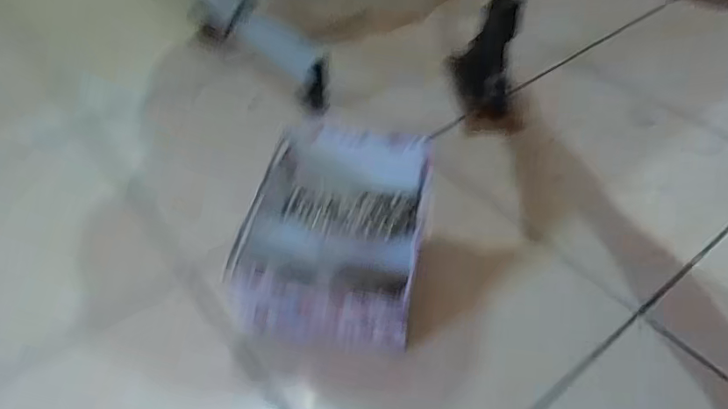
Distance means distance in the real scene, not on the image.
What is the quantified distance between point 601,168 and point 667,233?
143 millimetres

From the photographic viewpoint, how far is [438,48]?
1.45 metres

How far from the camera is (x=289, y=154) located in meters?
0.74

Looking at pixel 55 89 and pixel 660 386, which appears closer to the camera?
pixel 660 386

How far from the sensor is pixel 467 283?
0.68 m

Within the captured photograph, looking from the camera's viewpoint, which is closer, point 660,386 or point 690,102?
point 660,386

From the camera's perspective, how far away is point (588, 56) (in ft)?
3.37

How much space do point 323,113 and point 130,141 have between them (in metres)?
0.38

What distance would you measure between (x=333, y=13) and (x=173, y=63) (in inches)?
17.80

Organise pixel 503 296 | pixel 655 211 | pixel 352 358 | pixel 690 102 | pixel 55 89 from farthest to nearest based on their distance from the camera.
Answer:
pixel 55 89 > pixel 690 102 > pixel 655 211 > pixel 503 296 > pixel 352 358

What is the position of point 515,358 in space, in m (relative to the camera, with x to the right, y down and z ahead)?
(0.176, 0.179, 0.618)

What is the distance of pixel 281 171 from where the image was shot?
29.13 inches

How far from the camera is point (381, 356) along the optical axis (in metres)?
0.61

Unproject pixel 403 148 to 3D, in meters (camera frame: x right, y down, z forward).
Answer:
(0.055, -0.076, 0.730)

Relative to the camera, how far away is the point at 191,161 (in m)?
1.01

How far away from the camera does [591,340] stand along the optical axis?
25.15 inches

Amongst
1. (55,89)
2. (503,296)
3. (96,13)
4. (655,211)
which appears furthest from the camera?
(96,13)

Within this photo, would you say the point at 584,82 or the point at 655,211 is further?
the point at 584,82

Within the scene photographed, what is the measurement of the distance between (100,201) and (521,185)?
2.349 feet

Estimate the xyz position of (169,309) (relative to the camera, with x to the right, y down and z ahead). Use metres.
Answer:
(-0.258, 0.139, 0.708)

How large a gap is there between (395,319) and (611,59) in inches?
27.92

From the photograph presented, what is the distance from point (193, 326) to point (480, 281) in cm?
37.9

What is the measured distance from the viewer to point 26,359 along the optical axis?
0.65 meters
